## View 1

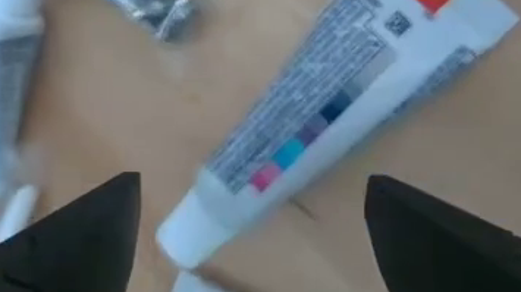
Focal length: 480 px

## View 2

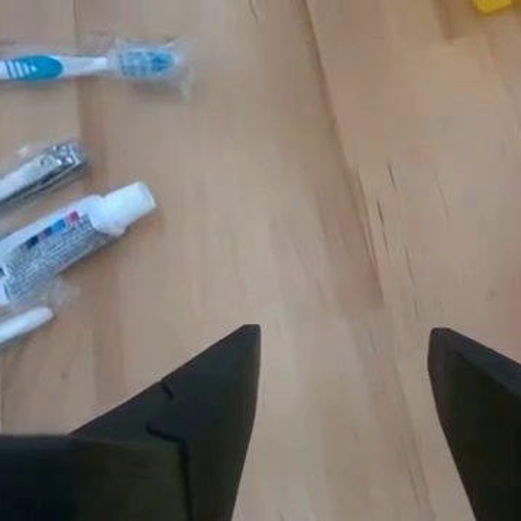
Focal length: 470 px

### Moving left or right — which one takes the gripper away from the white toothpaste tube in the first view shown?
Left.

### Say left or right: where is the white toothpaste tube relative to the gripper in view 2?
Left.

